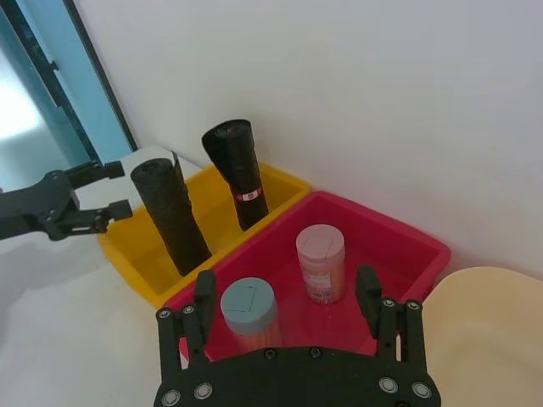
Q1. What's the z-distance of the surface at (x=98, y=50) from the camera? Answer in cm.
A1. 75.3 centimeters.

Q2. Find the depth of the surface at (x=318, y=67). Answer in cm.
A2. It's 34.1 centimeters away.

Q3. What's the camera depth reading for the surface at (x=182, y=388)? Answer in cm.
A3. It's 10.1 centimeters away.

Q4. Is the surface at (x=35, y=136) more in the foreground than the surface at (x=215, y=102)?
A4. No.

